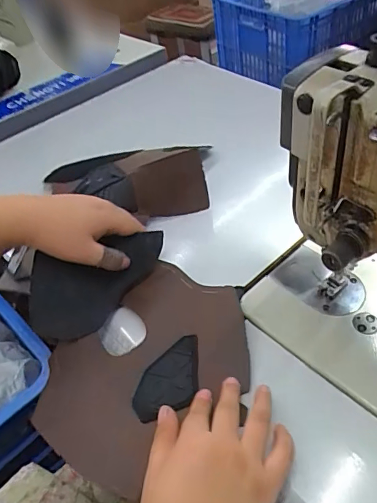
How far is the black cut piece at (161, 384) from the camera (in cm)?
39.6
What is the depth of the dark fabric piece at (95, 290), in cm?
44.8
